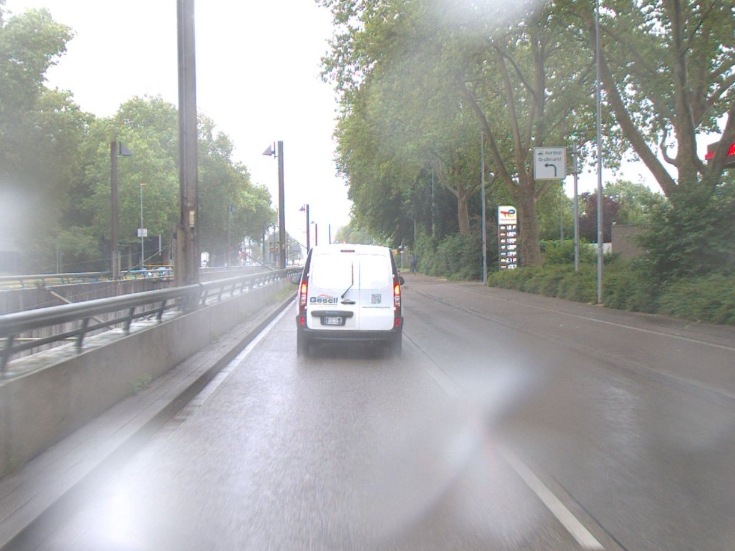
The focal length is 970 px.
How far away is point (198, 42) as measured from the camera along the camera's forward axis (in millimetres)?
15559

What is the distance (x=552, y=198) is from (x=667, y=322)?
5237cm

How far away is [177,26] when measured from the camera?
50.2ft

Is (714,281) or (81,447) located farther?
(714,281)

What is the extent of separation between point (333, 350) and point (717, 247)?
13.1m

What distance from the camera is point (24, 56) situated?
45.4 meters

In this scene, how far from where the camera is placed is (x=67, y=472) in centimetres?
637

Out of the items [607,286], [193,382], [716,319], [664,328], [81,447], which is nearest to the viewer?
[81,447]

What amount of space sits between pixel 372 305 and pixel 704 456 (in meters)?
7.58

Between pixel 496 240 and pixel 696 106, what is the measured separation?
3433 centimetres

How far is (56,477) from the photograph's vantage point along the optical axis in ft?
20.5

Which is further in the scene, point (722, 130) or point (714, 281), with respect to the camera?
point (722, 130)

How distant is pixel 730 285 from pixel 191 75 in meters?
12.8

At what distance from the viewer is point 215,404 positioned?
1044 centimetres

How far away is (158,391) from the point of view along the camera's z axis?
10.1 meters

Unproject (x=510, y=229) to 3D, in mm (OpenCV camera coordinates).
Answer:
(8050, -2463, 54835)

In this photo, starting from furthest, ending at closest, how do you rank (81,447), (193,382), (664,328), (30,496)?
(664,328) → (193,382) → (81,447) → (30,496)

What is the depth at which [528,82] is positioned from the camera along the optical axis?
194ft

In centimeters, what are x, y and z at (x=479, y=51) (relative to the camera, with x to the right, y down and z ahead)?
(451, -859, 3906)

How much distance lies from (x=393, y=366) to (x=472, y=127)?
43512 millimetres

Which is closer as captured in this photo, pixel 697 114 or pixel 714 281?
pixel 714 281

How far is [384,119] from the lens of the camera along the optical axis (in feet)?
227

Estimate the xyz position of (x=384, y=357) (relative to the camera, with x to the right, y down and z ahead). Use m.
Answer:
(0.27, 1.23, 15.24)
